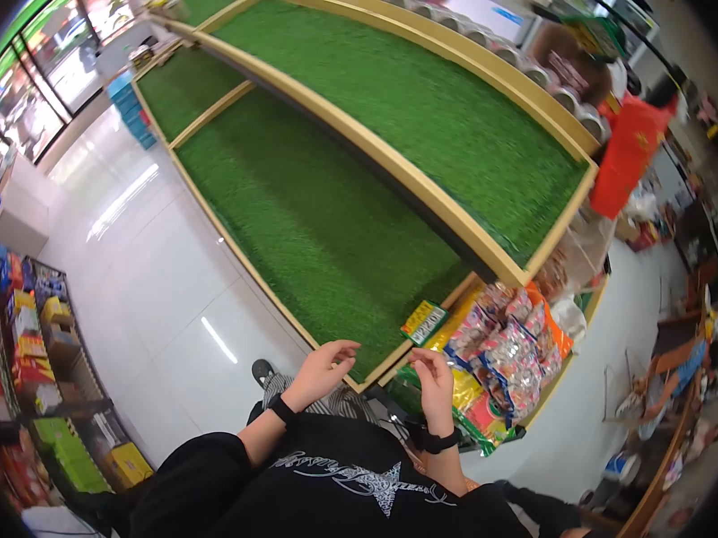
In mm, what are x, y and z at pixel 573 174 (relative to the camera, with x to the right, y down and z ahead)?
(420, -182, 394)

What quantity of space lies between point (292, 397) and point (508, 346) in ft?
1.491

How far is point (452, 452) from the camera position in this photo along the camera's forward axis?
1.109ft

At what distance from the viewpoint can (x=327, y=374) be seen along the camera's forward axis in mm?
386

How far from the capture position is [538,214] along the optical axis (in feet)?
1.333

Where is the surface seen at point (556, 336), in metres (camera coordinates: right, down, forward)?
(0.595, 0.207, 0.655)

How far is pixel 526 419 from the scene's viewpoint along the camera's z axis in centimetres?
67.4

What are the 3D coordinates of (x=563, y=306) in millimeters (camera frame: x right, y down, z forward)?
(695, 132, 742)

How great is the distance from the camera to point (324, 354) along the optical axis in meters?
0.412

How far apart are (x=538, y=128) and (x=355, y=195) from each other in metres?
0.585

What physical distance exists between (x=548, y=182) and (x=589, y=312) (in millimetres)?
863

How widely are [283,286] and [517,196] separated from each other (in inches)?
25.85

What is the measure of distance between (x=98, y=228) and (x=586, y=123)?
566.5cm

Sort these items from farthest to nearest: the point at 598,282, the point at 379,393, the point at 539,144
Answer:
the point at 598,282 → the point at 379,393 → the point at 539,144

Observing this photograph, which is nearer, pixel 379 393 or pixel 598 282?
pixel 379 393

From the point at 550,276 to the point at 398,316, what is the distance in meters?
0.476

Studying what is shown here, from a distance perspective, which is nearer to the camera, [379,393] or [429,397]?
[429,397]

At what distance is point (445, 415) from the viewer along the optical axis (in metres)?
0.362

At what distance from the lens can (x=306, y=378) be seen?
0.378 metres

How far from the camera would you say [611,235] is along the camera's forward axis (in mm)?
753

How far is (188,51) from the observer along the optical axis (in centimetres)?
112.2

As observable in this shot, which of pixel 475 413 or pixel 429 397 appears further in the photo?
pixel 475 413

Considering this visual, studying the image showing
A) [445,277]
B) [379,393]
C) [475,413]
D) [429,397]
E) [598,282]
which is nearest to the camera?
[429,397]
